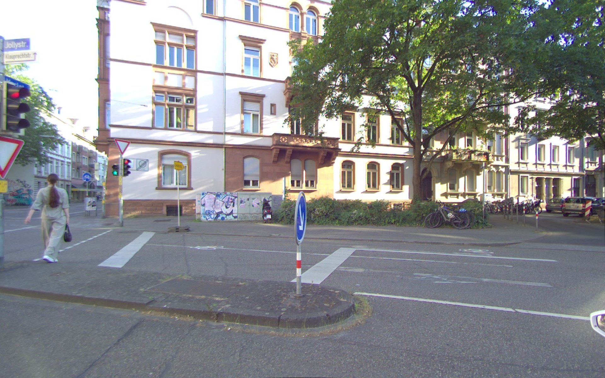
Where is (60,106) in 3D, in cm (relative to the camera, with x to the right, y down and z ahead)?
(-4575, -1521, 5802)

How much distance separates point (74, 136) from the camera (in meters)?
64.6

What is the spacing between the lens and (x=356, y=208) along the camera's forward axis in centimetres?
1684

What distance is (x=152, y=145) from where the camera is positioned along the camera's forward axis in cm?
2043

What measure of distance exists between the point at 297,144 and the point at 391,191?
382 inches

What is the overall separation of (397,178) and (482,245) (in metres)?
18.4

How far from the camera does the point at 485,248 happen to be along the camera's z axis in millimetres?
9281

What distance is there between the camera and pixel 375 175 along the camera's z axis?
26.6m

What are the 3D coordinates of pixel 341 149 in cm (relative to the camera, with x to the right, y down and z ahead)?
(294, -325, 2511)

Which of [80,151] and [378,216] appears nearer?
[378,216]

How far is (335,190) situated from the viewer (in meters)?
25.1

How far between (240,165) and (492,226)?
15841 mm

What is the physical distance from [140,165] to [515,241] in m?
16.8

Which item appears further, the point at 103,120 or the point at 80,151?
the point at 80,151

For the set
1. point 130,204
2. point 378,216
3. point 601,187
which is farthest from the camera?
point 601,187

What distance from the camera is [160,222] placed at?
16.0 m

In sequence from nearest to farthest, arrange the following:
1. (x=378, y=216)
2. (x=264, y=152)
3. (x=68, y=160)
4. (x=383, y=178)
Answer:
(x=378, y=216) < (x=264, y=152) < (x=383, y=178) < (x=68, y=160)

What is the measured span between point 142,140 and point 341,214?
13.8 m

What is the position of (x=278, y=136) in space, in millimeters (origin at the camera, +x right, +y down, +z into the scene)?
(-1886, -3759, 22308)

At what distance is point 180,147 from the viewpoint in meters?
21.0

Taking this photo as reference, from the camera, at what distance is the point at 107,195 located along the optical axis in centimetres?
1940

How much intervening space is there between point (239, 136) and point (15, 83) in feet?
54.0

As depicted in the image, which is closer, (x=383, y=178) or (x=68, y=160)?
(x=383, y=178)
